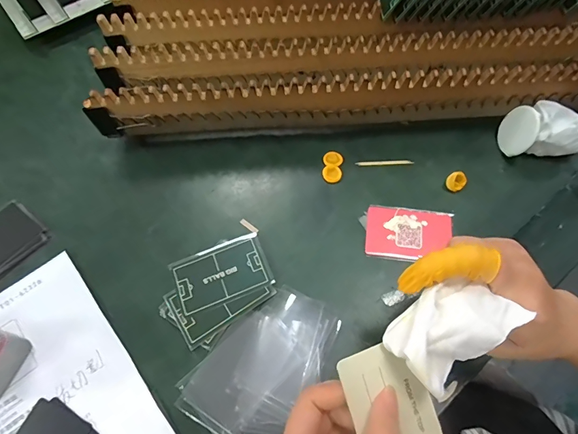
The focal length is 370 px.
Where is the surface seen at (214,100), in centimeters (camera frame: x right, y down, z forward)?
(-7.4, -11.7, 37.8)

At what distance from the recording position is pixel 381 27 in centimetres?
42.2

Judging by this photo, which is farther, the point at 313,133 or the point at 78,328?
the point at 313,133

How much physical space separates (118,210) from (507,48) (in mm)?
453

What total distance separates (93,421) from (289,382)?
6.41 inches

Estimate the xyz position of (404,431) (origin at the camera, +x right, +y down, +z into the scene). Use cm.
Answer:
(7.2, 13.3, 22.2)

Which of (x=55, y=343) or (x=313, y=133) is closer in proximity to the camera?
(x=55, y=343)

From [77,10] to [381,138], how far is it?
0.447 metres

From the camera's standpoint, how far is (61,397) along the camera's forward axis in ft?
1.059

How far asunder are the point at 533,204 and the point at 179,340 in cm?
38.4

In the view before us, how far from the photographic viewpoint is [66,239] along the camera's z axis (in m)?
0.386

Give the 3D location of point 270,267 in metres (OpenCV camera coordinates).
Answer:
(-0.017, 0.048, 0.355)

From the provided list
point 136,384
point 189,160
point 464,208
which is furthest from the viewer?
point 189,160

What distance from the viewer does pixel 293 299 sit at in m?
0.344

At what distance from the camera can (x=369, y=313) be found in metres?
0.328

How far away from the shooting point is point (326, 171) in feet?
1.317

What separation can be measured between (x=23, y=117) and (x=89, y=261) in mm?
228

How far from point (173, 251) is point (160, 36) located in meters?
0.249

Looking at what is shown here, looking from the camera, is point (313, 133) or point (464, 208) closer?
point (464, 208)

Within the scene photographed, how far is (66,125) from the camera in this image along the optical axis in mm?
459

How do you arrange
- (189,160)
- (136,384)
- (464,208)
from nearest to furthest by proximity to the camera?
(136,384), (464,208), (189,160)

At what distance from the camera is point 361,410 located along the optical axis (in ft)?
0.717

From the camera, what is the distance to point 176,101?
14.94 inches
